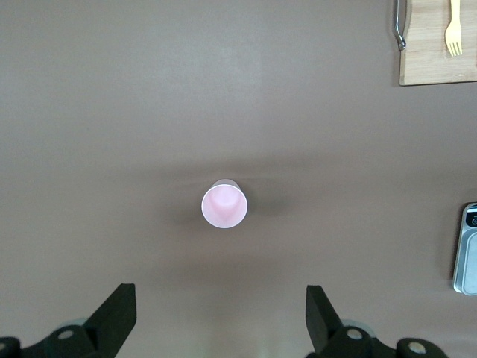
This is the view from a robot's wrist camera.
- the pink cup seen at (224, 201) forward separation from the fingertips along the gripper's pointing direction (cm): 33.9
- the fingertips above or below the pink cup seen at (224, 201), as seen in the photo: below
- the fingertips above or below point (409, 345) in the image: above
